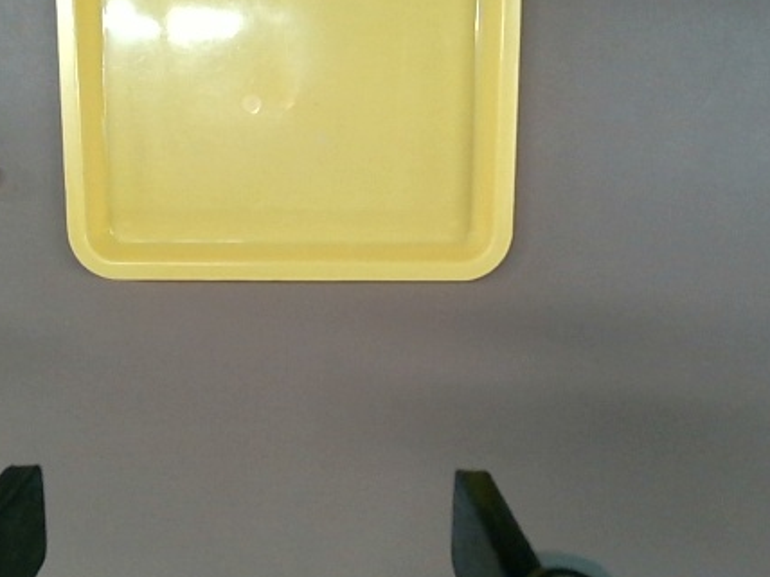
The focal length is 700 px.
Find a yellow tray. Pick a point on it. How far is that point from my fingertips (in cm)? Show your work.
Where the fingertips would meet: at (255, 486), depth: about 16.4 cm
Yellow tray: at (290, 81), depth: about 53.0 cm
Ahead = object depth - fingertip depth = 53.0 - 16.4 = 36.6 cm
Right of the fingertips: about 0.2 cm
Down from the fingertips: about -17.5 cm
Straight-line distance = sqrt(ahead^2 + right^2 + down^2) = sqrt(36.6^2 + 0.2^2 + (-17.5)^2) = 40.6 cm
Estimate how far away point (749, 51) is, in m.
0.514
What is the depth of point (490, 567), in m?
0.119
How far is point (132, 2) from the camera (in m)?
0.526
